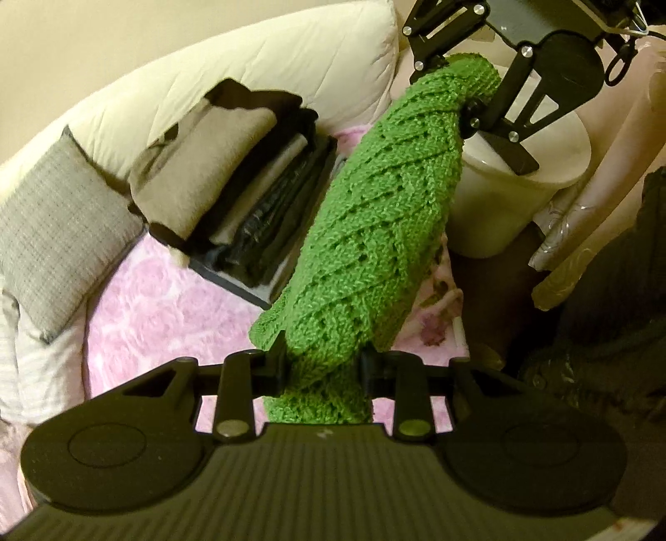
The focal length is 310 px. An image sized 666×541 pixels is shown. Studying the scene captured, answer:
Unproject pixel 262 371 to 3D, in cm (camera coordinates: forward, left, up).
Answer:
(9.5, 2.1, -3.5)

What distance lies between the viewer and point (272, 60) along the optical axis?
569mm

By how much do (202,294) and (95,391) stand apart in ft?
1.248

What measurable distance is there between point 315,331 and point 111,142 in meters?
0.853

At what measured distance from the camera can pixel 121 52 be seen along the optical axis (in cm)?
56.3

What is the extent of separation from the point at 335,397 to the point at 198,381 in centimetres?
5.2

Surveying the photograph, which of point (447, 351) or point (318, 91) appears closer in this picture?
point (447, 351)

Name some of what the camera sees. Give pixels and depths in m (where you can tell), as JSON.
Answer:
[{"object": "folded green knitted garment", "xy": [375, 233], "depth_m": 0.120}, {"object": "white round bin", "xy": [525, 187], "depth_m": 0.588}, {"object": "pink floral bedspread", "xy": [158, 316], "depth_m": 0.597}, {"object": "grey cushion", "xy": [54, 233]}]

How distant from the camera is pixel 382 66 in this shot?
0.592 metres

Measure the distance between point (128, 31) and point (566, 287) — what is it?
145.8cm

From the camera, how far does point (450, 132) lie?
5.15 inches

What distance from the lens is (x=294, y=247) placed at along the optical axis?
20.71 inches

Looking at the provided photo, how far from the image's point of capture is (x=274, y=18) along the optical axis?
56.8cm

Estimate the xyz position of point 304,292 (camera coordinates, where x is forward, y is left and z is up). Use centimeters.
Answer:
(12.0, 0.9, -1.1)

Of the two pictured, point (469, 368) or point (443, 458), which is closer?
point (443, 458)

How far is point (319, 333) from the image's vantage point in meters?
0.112

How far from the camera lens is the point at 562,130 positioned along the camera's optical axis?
23.20 inches
